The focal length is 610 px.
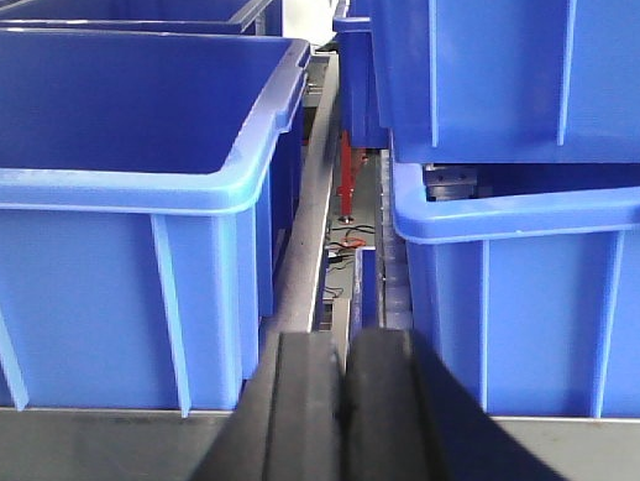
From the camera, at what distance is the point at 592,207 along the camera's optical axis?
0.287 m

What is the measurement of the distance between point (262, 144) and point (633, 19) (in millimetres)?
196

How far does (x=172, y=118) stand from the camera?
1.978 ft

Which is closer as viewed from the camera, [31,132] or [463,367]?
[463,367]

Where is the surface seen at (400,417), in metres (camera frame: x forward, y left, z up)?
(0.086, -0.011, -0.024)

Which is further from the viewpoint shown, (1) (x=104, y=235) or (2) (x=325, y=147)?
(2) (x=325, y=147)

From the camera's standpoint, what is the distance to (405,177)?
344 millimetres

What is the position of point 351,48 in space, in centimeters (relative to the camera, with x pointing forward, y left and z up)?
(74.0, -3.9, 23.6)

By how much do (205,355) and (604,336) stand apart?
0.217 metres

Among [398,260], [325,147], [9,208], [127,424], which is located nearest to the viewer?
[9,208]

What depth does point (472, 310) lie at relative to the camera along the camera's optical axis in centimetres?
33.2

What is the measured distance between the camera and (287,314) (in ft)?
1.475

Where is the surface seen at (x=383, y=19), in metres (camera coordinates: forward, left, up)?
(0.319, -0.034, 0.118)

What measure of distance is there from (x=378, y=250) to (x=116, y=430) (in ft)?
0.943

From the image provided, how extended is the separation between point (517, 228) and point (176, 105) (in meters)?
0.405

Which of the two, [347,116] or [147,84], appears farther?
[347,116]

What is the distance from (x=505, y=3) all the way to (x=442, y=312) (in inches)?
6.43

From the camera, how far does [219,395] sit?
1.166ft

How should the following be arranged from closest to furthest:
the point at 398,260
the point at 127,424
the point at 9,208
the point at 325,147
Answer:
the point at 9,208 < the point at 127,424 < the point at 398,260 < the point at 325,147

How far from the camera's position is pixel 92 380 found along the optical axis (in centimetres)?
35.7

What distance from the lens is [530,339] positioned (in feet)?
1.111

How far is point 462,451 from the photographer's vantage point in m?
0.073

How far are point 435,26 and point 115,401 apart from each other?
0.902 feet
